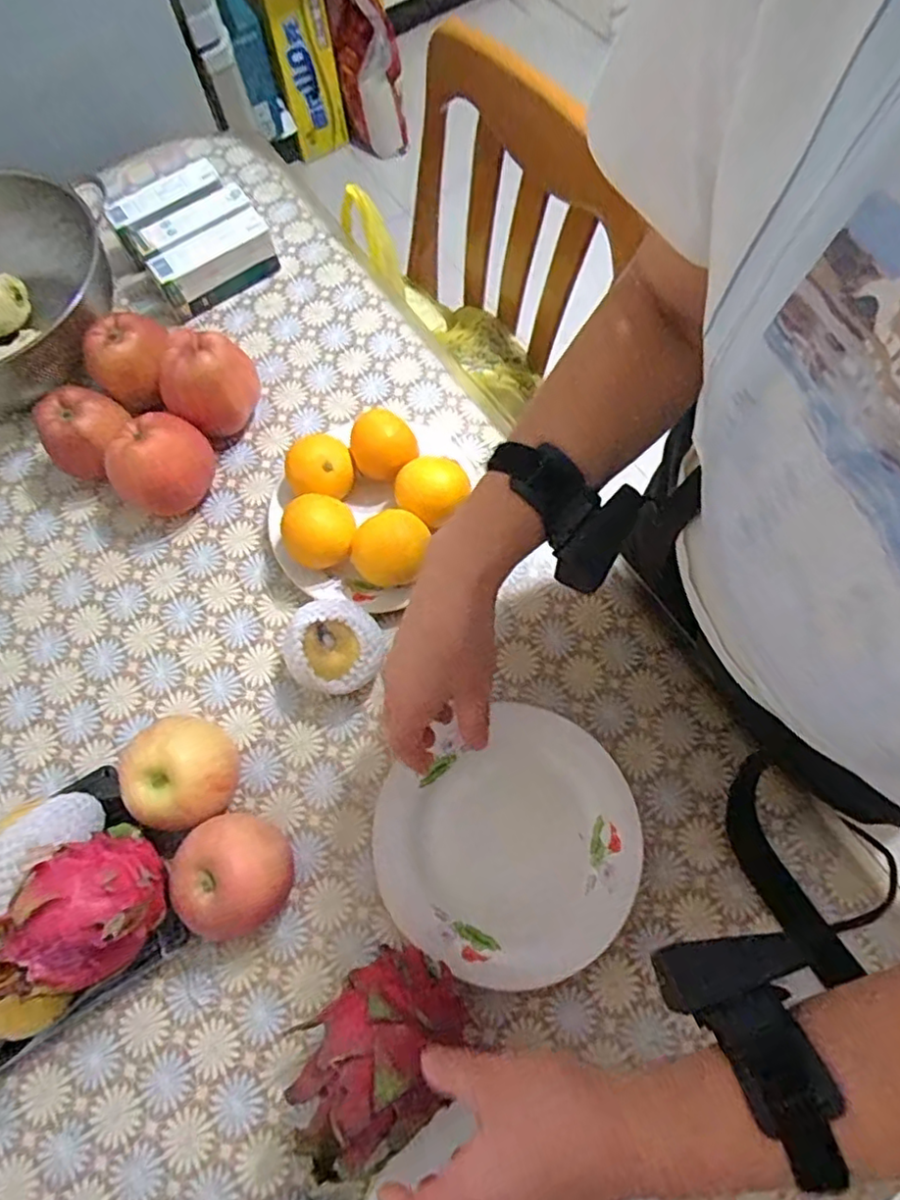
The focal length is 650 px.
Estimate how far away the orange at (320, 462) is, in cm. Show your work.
Endpoints: (284, 466), (354, 466)
Physical span: about 6.5 cm
Apparent span = 354 - 284 = 70 px
Distance = focal length * physical span / apparent span = 650 * 6.5 / 70 = 60.4 cm
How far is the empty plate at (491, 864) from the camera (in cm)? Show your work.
Endpoints: (506, 701), (506, 992)
Physical span: about 22.8 cm
Apparent span = 992 - 701 = 291 px
Distance = focal length * physical span / apparent span = 650 * 22.8 / 291 = 50.9 cm
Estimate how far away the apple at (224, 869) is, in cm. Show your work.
Endpoints: (226, 812), (226, 943)
Physical span: about 9.8 cm
Apparent span = 943 - 812 = 131 px
Distance = focal length * physical span / apparent span = 650 * 9.8 / 131 = 48.6 cm
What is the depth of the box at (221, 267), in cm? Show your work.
Endpoints: (159, 289), (269, 230)
Physical span: about 13.7 cm
Apparent span = sqrt((269 - 159)^2 + (289 - 230)^2) = 125 px
Distance = focal length * physical span / apparent span = 650 * 13.7 / 125 = 71.2 cm
